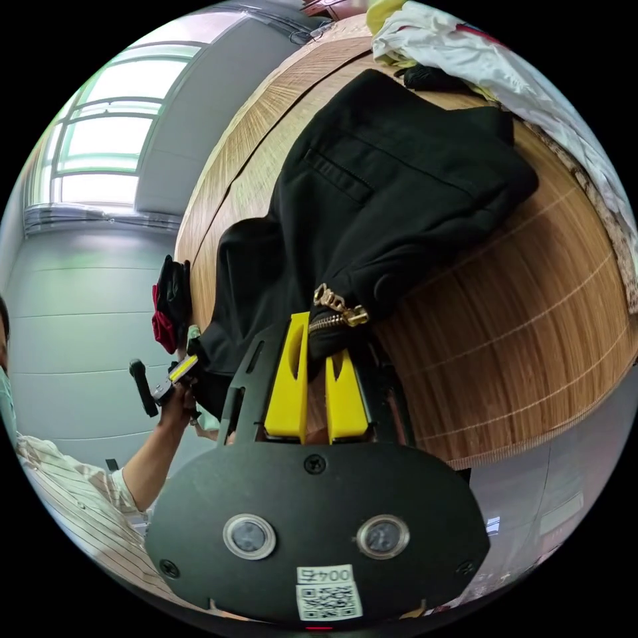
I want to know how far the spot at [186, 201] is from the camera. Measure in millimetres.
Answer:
Roughly 1595 millimetres.
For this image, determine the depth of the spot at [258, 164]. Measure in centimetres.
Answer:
Roughly 35.9 centimetres.
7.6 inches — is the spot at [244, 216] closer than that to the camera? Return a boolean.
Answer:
False
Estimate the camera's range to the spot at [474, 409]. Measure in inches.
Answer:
Roughly 5.0 inches.
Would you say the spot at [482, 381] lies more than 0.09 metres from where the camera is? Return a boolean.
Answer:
True
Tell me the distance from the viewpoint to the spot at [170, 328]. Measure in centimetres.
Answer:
Roughly 74.9 centimetres.
